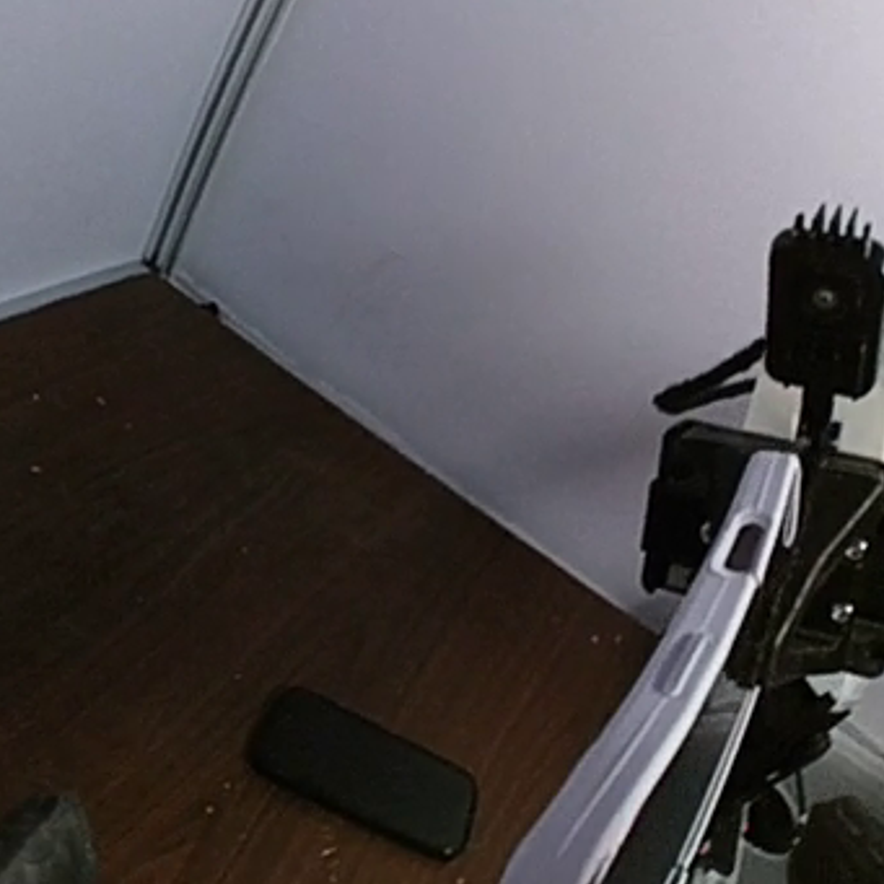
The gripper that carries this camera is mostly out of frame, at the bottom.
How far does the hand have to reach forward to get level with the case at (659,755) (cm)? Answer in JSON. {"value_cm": 2.6}
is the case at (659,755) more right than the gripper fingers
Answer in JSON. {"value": true}
